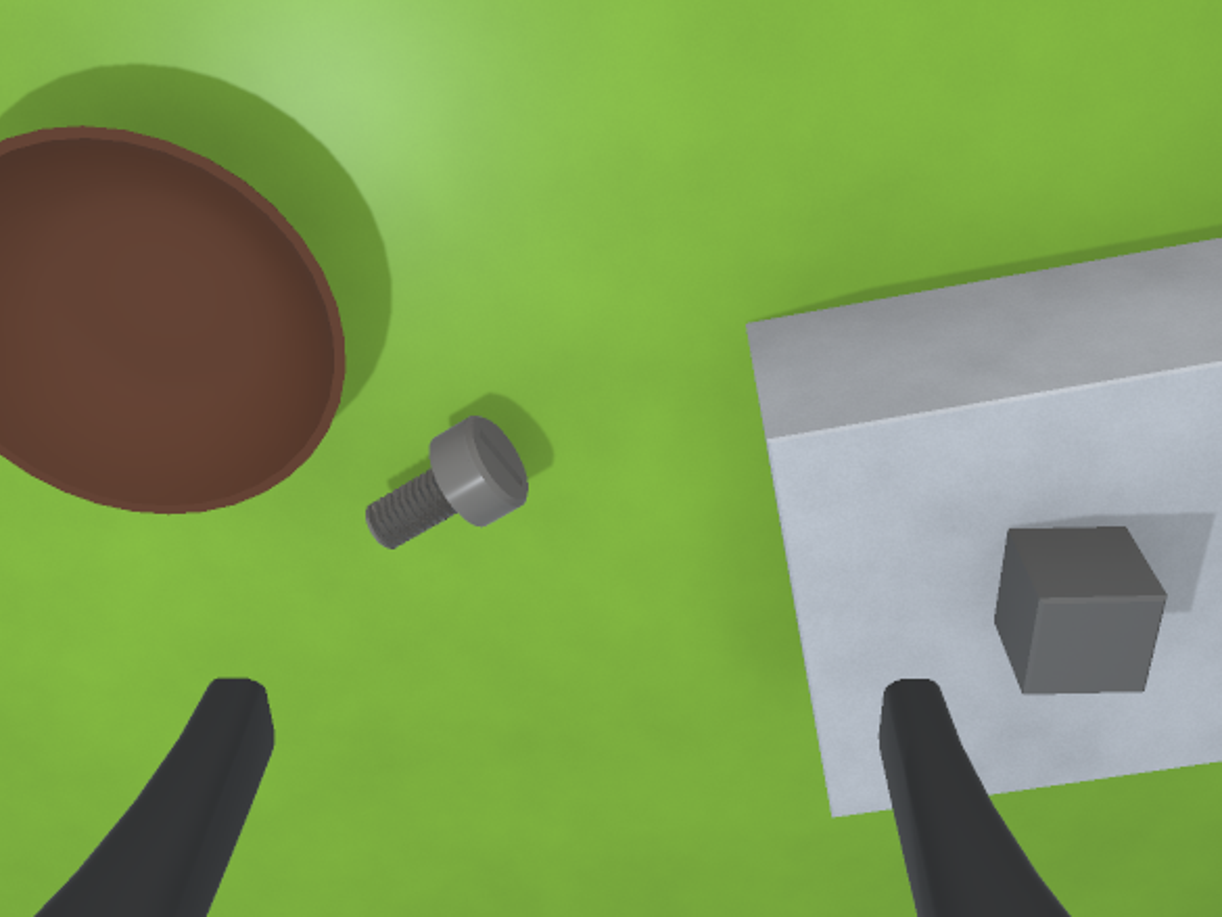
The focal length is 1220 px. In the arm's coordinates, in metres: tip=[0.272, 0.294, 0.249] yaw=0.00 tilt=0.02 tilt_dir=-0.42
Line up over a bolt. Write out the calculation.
Bolt: pixel (456, 483)
Spot straight below the gripper: (609, 152)
Offset right in the image: about -0.045 m
Offset up in the image: about -0.087 m
Image right, in the arm's axes = (cos(yaw), sin(yaw)) = (cos(0.00), sin(0.00)) = (1.000, 0.000)
Image up, in the arm's axes = (-sin(yaw), cos(yaw)) = (0.000, 1.000)
Move = offset right * image right + offset up * image up = -0.045 * (1.000, 0.000) + (-0.087) * (0.000, 1.000) = (-0.045, -0.087) m
Goal = tip + move = (0.272, 0.294) + (-0.045, -0.087) = (0.227, 0.207) m
Distance to move = sqrt((-0.045)^2 + (-0.087)^2) = 0.098 m
Already lined up (within 0.02 m)? 0.098 >= 0.02, so no
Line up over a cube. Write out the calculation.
Cube: pixel (1078, 610)
Spot straight below the gripper: (609, 152)
Offset right in the image: about 0.110 m
Offset up in the image: about -0.079 m
Image right, in the arm's axes = (cos(yaw), sin(yaw)) = (cos(0.00), sin(0.00)) = (1.000, 0.000)
Image up, in the arm's axes = (-sin(yaw), cos(yaw)) = (0.000, 1.000)
Move = offset right * image right + offset up * image up = 0.110 * (1.000, 0.000) + (-0.079) * (0.000, 1.000) = (0.110, -0.079) m
Goal = tip + move = (0.272, 0.294) + (0.110, -0.079) = (0.382, 0.215) m
Distance to move = sqrt(0.110^2 + (-0.079)^2) = 0.135 m
Already lined up (within 0.02 m)? 0.135 >= 0.02, so no
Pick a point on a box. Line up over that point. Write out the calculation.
Box: pixel (1060, 437)
Spot straight below the gripper: (609, 152)
Offset right in the image: about 0.109 m
Offset up in the image: about -0.050 m
Image right, in the arm's axes = (cos(yaw), sin(yaw)) = (cos(0.00), sin(0.00)) = (1.000, 0.000)
Image up, in the arm's axes = (-sin(yaw), cos(yaw)) = (0.000, 1.000)
Move = offset right * image right + offset up * image up = 0.109 * (1.000, 0.000) + (-0.050) * (0.000, 1.000) = (0.109, -0.050) m
Goal = tip + move = (0.272, 0.294) + (0.109, -0.050) = (0.381, 0.244) m
Distance to move = sqrt(0.109^2 + (-0.050)^2) = 0.120 m
Already lined up (within 0.02 m)? 0.120 >= 0.02, so no
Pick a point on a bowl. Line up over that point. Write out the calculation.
Bowl: pixel (149, 324)
Spot straight below the gripper: (609, 152)
Offset right in the image: about -0.132 m
Offset up in the image: about -0.049 m
Image right, in the arm's axes = (cos(yaw), sin(yaw)) = (cos(0.00), sin(0.00)) = (1.000, 0.000)
Image up, in the arm's axes = (-sin(yaw), cos(yaw)) = (0.000, 1.000)
Move = offset right * image right + offset up * image up = -0.132 * (1.000, 0.000) + (-0.049) * (0.000, 1.000) = (-0.132, -0.049) m
Goal = tip + move = (0.272, 0.294) + (-0.132, -0.049) = (0.140, 0.245) m
Distance to move = sqrt((-0.132)^2 + (-0.049)^2) = 0.141 m
Already lined up (within 0.02 m)? 0.141 >= 0.02, so no
